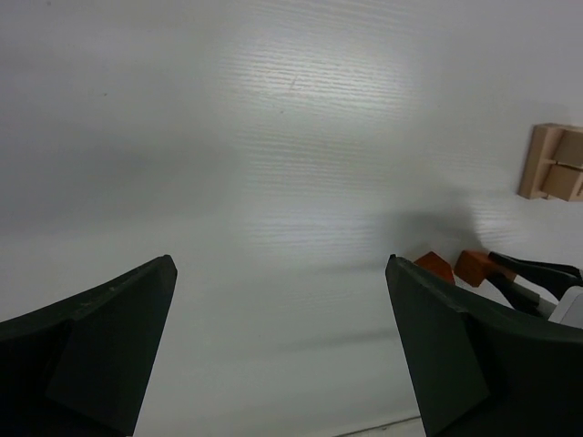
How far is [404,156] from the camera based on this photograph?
31.3 centimetres

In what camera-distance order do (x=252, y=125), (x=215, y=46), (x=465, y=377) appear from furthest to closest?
(x=252, y=125) → (x=215, y=46) → (x=465, y=377)

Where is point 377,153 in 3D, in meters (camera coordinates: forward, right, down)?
(0.304, 0.070, -0.056)

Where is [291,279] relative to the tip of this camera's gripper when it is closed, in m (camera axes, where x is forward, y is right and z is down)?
(0.180, 0.003, 0.037)

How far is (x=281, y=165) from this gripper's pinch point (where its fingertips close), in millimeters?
145

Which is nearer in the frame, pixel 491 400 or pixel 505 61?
pixel 491 400

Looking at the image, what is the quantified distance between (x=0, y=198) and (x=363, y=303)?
0.32 m

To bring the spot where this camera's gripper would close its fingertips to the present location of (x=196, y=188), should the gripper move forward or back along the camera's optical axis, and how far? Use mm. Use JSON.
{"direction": "forward", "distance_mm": 118}

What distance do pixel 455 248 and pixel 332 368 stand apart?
189 millimetres

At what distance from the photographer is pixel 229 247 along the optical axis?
29.6 centimetres

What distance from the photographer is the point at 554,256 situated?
17.53 inches

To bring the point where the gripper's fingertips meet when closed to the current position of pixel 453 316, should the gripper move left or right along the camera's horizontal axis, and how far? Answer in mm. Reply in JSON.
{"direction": "right", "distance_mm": 45}

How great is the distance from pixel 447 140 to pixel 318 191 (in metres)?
0.13

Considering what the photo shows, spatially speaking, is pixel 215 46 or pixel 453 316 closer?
pixel 453 316

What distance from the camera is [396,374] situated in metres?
0.44

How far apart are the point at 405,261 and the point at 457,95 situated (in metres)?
0.23

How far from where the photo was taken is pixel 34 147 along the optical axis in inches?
8.80

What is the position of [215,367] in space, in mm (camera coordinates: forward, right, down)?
(346, -77, 145)

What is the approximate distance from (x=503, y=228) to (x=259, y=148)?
0.29 m

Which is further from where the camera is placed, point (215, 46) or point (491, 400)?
point (215, 46)

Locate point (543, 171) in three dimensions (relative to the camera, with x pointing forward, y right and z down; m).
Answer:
(0.358, 0.252, -0.048)

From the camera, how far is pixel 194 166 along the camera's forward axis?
26.0cm

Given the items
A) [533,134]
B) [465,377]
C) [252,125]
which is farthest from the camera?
[533,134]

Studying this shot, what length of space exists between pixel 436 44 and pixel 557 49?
13.0cm

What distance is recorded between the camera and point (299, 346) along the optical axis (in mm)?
369

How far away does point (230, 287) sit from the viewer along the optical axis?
12.33 inches

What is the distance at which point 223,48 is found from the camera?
23.5cm
